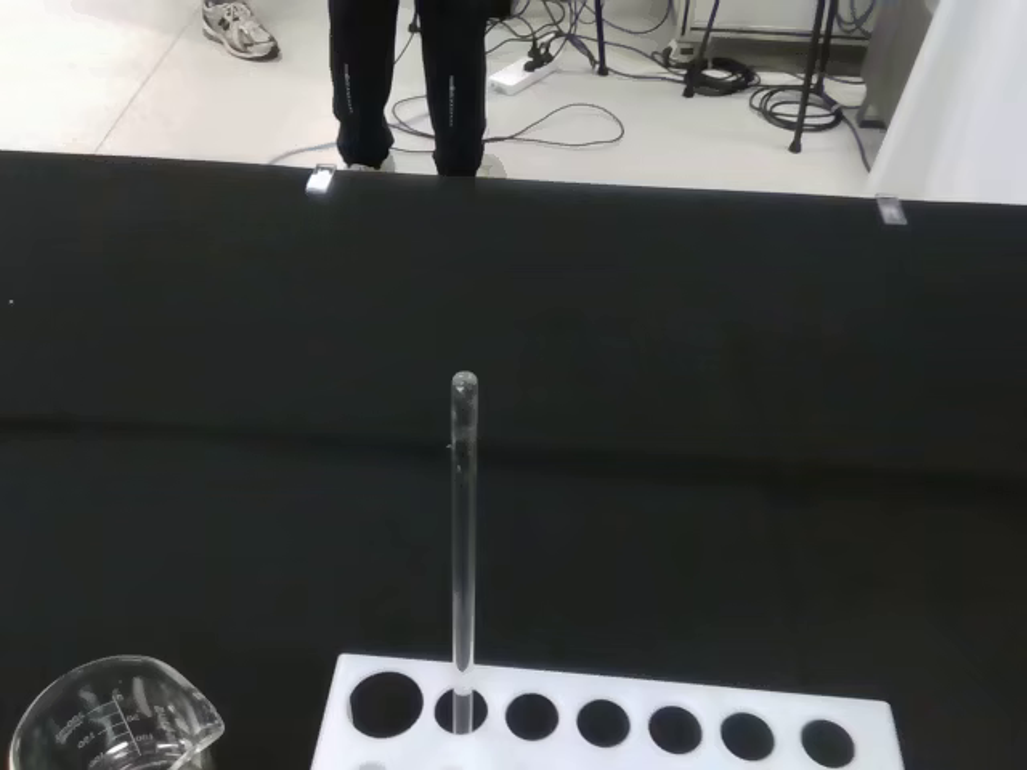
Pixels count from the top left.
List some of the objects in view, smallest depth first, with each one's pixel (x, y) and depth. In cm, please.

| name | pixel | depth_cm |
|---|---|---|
| glass stirring rod | [464, 385] | 30.4 |
| glass beaker | [129, 713] | 41.4 |
| gray sneaker | [491, 167] | 232.3 |
| black tripod | [819, 53] | 260.8 |
| white power strip | [512, 79] | 263.2 |

